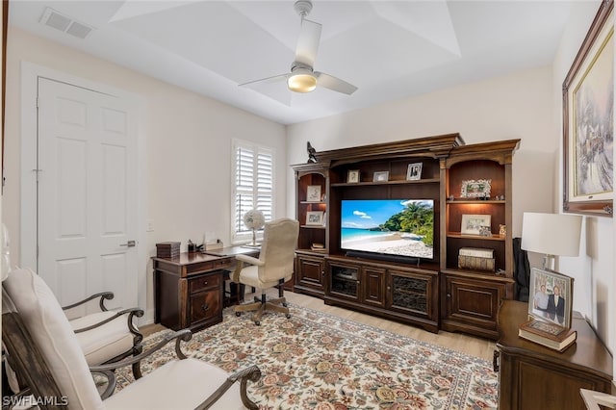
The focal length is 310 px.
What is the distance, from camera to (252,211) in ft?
14.6

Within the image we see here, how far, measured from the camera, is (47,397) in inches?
46.8

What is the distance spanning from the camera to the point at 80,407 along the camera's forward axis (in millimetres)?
1245

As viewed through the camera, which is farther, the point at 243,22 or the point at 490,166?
the point at 490,166

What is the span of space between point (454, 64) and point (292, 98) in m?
2.03

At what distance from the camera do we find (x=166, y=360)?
105 inches

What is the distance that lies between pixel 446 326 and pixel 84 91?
14.1 ft

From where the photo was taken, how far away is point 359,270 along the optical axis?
383 cm

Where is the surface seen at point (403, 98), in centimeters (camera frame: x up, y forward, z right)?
(141, 414, 127)

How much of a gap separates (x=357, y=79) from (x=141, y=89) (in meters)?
2.40

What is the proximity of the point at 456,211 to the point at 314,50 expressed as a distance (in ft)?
7.99

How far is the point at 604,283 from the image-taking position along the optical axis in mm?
1622

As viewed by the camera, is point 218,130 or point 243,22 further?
point 218,130

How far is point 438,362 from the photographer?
268cm

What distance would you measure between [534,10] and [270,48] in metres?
2.20

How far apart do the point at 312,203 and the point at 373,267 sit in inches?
59.0

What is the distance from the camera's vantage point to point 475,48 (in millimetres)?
2918

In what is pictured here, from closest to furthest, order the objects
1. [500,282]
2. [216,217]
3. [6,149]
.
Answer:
[6,149], [500,282], [216,217]

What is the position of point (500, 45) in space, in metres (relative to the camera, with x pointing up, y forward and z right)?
(1.46, 2.87, 1.77)

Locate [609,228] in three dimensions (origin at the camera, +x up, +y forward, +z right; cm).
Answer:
(-12, 156, 151)

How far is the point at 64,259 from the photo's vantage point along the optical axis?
282 cm

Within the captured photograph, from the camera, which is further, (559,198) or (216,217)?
(216,217)

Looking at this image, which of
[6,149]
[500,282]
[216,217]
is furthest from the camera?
[216,217]
